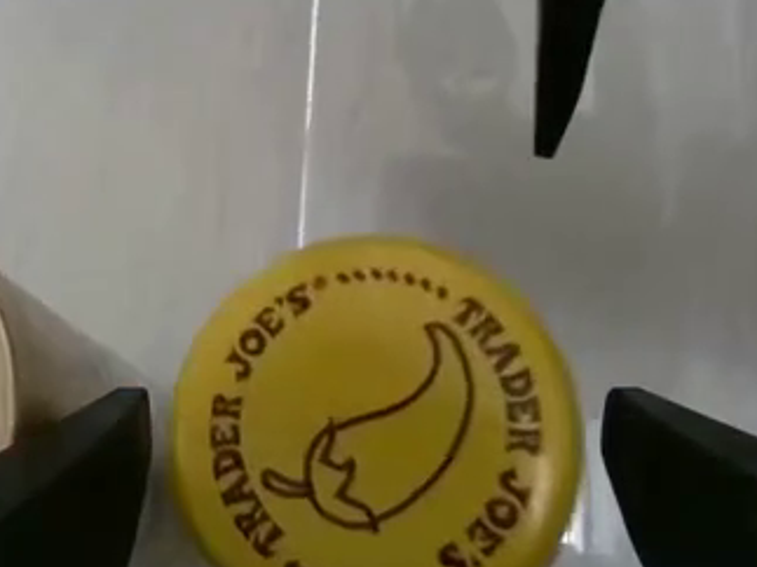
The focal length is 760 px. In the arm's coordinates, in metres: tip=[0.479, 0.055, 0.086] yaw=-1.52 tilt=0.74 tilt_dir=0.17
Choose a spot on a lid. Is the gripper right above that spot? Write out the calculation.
Lid: pixel (380, 420)
Where the gripper would land: (381, 418)
Offset right in the picture ≈ 0.001 m
Offset up in the picture ≈ -0.006 m
Picture right, in the arm's axes = (cos(yaw), sin(yaw)) = (cos(-1.52), sin(-1.52)) = (0.051, -0.999)
Picture up, in the arm's axes = (-sin(yaw), cos(yaw)) = (0.999, 0.051)
Move = offset right * picture right + offset up * picture up = 0.001 * (0.051, -0.999) + (-0.006) * (0.999, 0.051) = (-0.006, -0.001) m
Target = tip + move = (0.479, 0.055) + (-0.006, -0.001) = (0.473, 0.054) m
Length of the move = sqrt((-0.006)^2 + (-0.001)^2) = 0.006 m
Lined up (within 0.02 m)? 0.006 < 0.02, so yes
